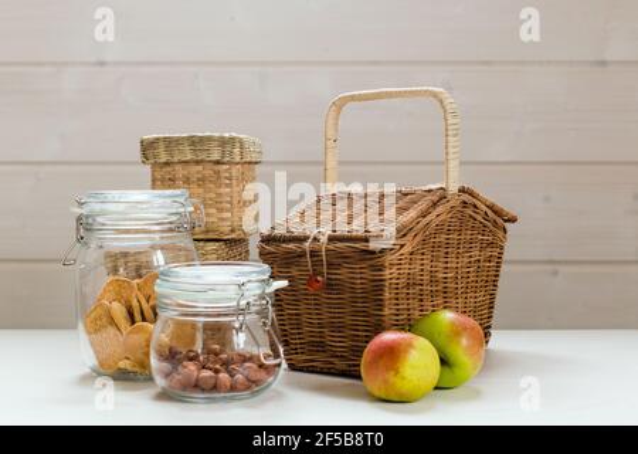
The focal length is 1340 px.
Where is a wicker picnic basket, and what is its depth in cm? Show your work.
Position in the image: (383, 256)
Edges: (281, 335), (468, 187)
Span in the image = √((468 − 281)² + (335 − 187)²) = 238 px
Real span ≈ 23.3 cm
Distance = focal length × real span / span in the image = 1340 × 23.3 / 238 = 131.2 cm
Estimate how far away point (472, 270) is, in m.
1.384
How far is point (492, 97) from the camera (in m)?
1.679
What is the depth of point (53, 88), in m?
1.690
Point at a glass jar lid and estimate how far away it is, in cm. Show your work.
Position in the image: (214, 284)
Edges: (155, 288), (287, 281)
Span in the image = √((287 − 155)² + (288 − 281)²) = 132 px
Real span ≈ 11.8 cm
Distance = focal length × real span / span in the image = 1340 × 11.8 / 132 = 119.8 cm
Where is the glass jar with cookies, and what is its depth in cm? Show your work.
Position in the image: (126, 271)
Edges: (102, 373), (145, 190)
Span in the image = √((145 − 102)² + (373 − 190)²) = 188 px
Real span ≈ 18.3 cm
Distance = focal length × real span / span in the image = 1340 × 18.3 / 188 = 130.4 cm
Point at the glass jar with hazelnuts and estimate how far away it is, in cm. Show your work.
Position in the image: (216, 331)
Edges: (206, 400), (224, 263)
Span in the image = √((224 − 206)² + (400 − 263)²) = 138 px
Real span ≈ 12.4 cm
Distance = focal length × real span / span in the image = 1340 × 12.4 / 138 = 120.4 cm
